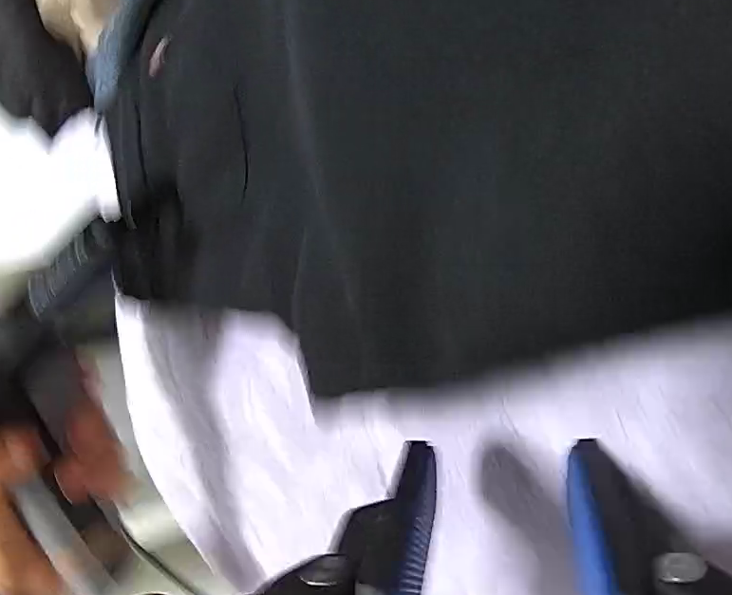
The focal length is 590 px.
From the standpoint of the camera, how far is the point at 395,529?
92mm

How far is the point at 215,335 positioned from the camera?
0.250 meters

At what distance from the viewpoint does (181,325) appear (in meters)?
0.274

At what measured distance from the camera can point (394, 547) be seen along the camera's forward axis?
0.284ft

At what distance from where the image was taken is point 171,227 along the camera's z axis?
263mm

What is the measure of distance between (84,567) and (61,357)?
91 mm

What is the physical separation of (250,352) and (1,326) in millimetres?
120

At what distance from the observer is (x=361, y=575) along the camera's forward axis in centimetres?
8.0

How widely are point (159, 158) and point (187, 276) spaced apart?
0.209ft

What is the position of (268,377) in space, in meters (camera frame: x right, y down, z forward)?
(-0.038, 0.030, 0.220)

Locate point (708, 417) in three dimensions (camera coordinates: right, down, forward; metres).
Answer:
(0.057, 0.021, 0.086)

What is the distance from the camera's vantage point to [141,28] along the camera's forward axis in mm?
289

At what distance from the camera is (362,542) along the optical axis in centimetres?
8.9

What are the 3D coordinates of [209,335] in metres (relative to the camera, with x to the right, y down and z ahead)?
(-0.070, 0.016, 0.254)

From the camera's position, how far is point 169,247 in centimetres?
26.4
